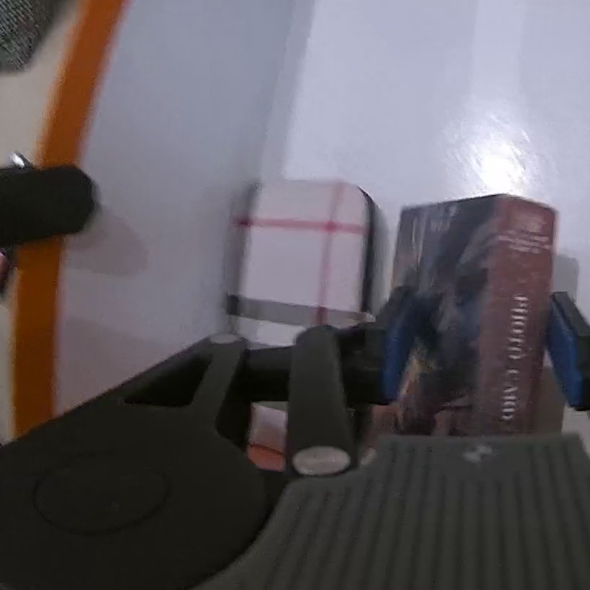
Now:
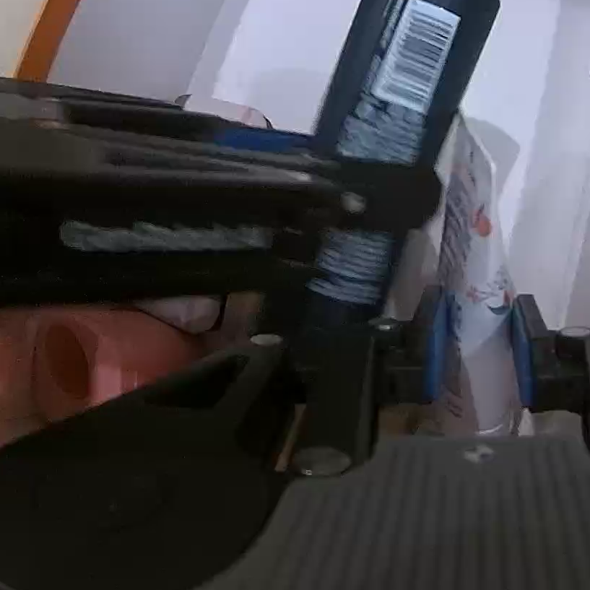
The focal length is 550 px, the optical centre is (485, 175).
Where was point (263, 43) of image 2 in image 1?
[334, 105]
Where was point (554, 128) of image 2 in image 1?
out of view
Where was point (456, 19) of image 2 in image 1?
moved
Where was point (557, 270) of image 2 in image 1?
out of view
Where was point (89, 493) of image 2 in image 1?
on the gripper
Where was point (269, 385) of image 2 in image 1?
on the gripper
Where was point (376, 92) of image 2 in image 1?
moved
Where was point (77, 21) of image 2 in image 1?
[100, 112]
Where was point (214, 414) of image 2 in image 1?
on the gripper
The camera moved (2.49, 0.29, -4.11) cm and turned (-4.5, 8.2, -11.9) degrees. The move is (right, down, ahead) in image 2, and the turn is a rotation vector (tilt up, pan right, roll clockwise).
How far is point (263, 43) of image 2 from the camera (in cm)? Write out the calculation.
In image 1: (334, 105)
Lens distortion: too large to triangulate
Estimated depth ≈ 25.1 cm
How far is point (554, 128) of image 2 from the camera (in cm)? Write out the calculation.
In image 1: out of view, so can't triangulate
Estimated depth ≈ 23.8 cm
